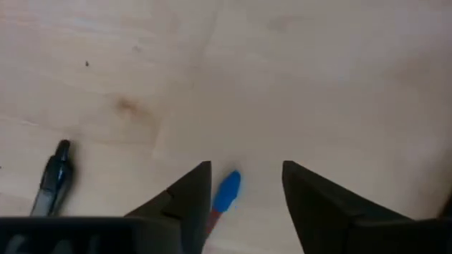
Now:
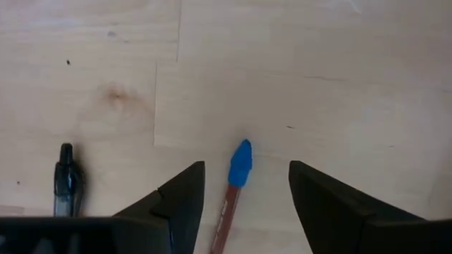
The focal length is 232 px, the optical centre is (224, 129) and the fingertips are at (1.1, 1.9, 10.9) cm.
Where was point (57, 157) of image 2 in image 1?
[53, 151]
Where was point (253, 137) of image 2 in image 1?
[243, 169]
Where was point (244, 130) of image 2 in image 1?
[237, 161]
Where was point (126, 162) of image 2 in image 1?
[119, 168]
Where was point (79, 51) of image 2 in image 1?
[101, 57]
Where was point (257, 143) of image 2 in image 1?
[245, 175]
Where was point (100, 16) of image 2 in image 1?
[130, 29]
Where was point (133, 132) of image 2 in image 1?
[134, 141]
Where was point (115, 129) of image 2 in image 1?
[118, 135]
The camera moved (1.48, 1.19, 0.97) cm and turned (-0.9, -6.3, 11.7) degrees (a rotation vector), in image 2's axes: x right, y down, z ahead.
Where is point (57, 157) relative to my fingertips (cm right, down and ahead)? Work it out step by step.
In image 1: (53, 151)
Lens distortion: small
With the camera's turn undone = (53, 151) rotated by (0.9, 6.3, -11.7) degrees = (97, 175)
Parallax in x = 97 − 57 = 40 px
Pixels from centre = 97 − 224 = -127 px
Depth = (focal length × move right − pixels from centre × move ahead) / parallax = (232 × 1.48 − (-127) × 0.97) / 40 = (343.36 − (-123.19)) / 40 = 466.55 / 40 = 11.7 cm
Right of the camera = (x − centre x) × depth / focal length = (57 − 224) × 11.7 / 232 = -8.4 cm
Down from the camera = (y − centre y) × depth / focal length = (157 − 129) × 11.7 / 232 = 1.4 cm
From the fingertips = (right, down, depth) − fingertips = (-8.4, 1.4, 11.7) − (1.1, 1.9, 10.9) = (-9.5, -0.5, 0.8) cm
Between the fingers? no
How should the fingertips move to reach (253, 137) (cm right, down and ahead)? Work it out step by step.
In image 1: (243, 169)
Lens distortion: small
With the camera's turn undone = (243, 169) rotated by (0.9, 6.3, -11.7) degrees = (276, 159)
Parallax in x = 276 − 253 = 23 px
Pixels from centre = 276 − 224 = 52 px
Depth = (focal length × move right − pixels from centre × move ahead) / parallax = (232 × 1.48 − 52 × 0.97) / 23 = (343.36 − 50.44) / 23 = 292.92 / 23 = 12.7 cm
Right of the camera = (x − centre x) × depth / focal length = (253 − 224) × 12.7 / 232 = 1.6 cm
Down from the camera = (y − centre y) × depth / focal length = (137 − 129) × 12.7 / 232 = 0.4 cm
From the fingertips = (right, down, depth) − fingertips = (1.6, 0.4, 12.7) − (1.1, 1.9, 10.9) = (0.5, -1.5, 1.8) cm
Between the fingers? no
